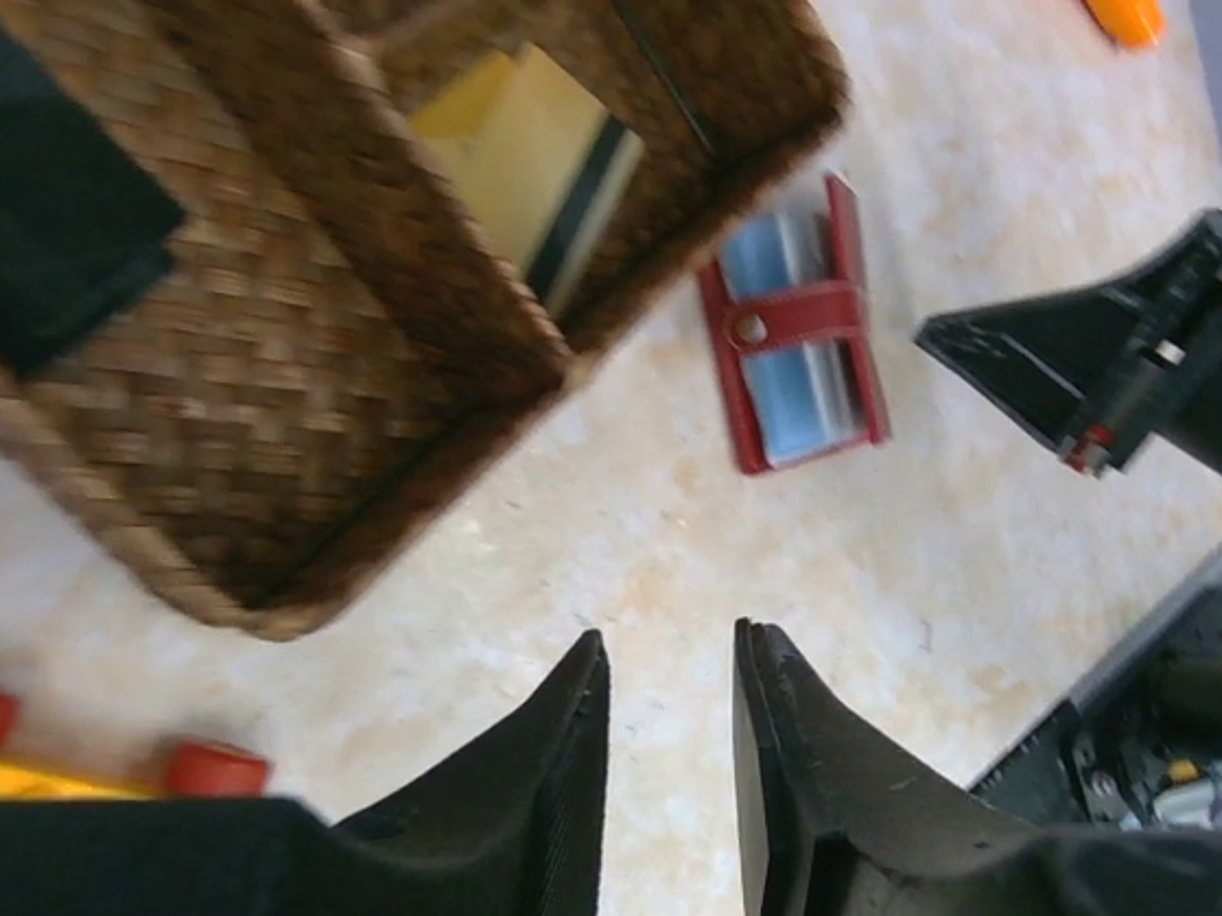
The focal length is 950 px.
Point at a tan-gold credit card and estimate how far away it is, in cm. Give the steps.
Position in the image: (530, 154)
Edges: (460, 83), (603, 233)
Size in pixels = √((603 − 460)² + (233 − 83)²) = 207 px
True size ≈ 7.0 cm
Depth = focal length × true size / size in pixels = 950 × 7.0 / 207 = 32.1 cm
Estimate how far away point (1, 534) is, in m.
0.247
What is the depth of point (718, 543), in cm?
38.6
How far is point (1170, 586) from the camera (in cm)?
59.6
